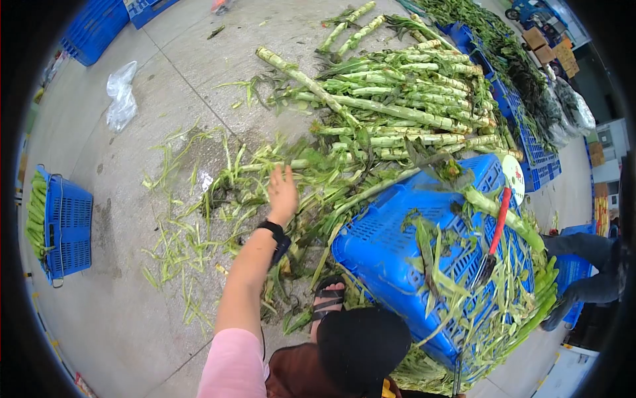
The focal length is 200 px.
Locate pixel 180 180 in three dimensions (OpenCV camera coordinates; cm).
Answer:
(-51.5, -8.2, 58.5)

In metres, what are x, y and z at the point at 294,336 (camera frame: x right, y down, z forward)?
(-0.111, 0.470, 0.601)

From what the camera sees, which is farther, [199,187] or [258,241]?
[199,187]

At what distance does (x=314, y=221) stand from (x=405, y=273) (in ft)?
1.239

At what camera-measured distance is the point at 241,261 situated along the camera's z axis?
0.312 m

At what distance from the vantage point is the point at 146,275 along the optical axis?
534mm

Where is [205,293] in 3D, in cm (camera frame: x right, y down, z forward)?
(-42.1, 31.6, 57.1)

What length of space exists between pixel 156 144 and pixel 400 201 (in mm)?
938

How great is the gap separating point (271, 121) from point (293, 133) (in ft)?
0.312

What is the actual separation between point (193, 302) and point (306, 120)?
0.776 m

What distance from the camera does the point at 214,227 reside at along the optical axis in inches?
23.28

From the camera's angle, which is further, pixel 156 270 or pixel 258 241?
pixel 156 270

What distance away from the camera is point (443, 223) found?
0.308 meters

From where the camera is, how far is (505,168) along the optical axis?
0.585 m

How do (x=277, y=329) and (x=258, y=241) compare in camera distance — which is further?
(x=277, y=329)

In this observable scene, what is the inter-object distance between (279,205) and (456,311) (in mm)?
455

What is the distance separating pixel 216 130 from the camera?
0.616m

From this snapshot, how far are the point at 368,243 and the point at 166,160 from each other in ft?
2.554

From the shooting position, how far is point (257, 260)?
33.9 centimetres

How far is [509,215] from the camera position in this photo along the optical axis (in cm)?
29.6

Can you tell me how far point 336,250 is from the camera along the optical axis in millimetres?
620
